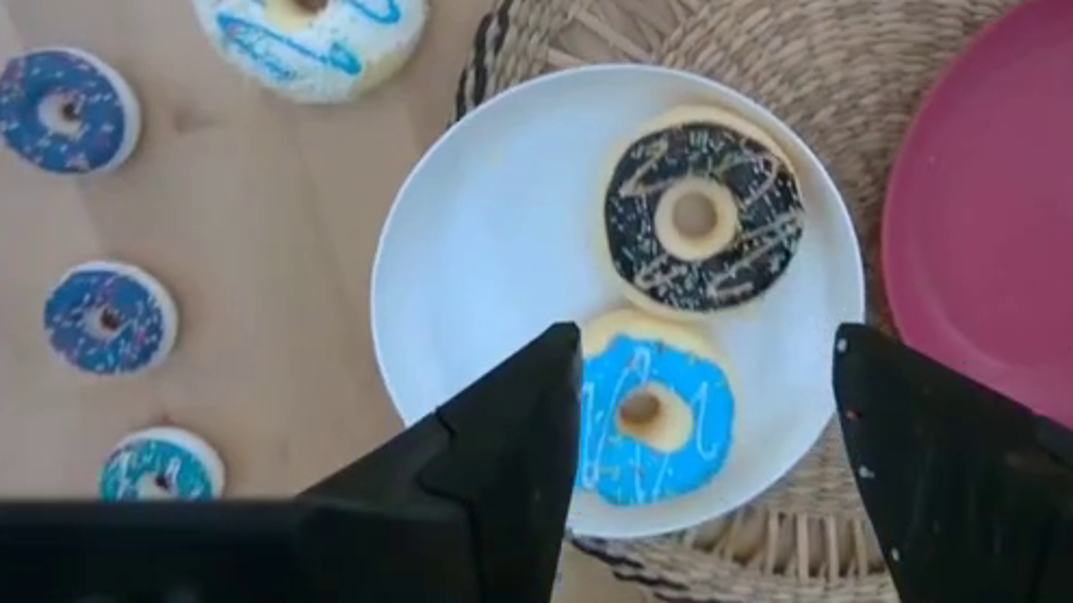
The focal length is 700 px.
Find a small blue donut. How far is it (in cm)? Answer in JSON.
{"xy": [163, 467], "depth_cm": 29.6}
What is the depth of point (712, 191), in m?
0.263
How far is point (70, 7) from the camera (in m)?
0.270
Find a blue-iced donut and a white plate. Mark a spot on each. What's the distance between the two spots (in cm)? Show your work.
Blue-iced donut: pixel (109, 306), depth ≈ 28.0 cm
White plate: pixel (490, 272), depth ≈ 28.7 cm
Difference in the image plane ≈ 15.4 cm
Depth difference = 28.7 - 28.0 = 0.7 cm
Total distance = √(difference in the image plane² + depth difference²) = √(15.4² + 0.7²) = 15.4 cm
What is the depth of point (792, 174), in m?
0.266
